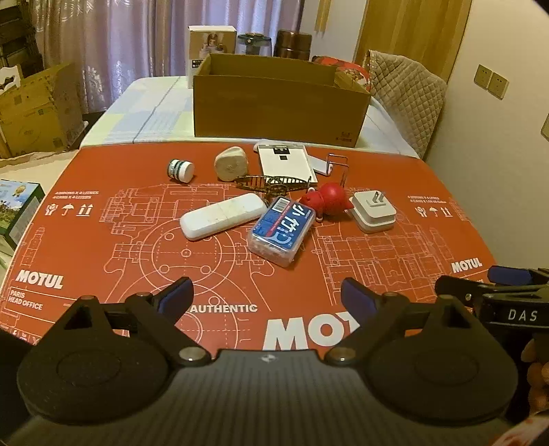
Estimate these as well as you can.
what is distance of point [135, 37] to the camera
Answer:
Approx. 113.4 centimeters
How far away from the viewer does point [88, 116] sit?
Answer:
Approx. 137.1 centimeters
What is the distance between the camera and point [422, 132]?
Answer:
Approx. 90.8 centimeters
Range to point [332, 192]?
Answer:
Approx. 33.6 centimeters
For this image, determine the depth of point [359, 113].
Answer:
Approx. 45.4 centimeters
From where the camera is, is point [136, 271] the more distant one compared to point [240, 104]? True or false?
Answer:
False
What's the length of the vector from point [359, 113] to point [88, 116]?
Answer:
Approx. 178.5 centimeters
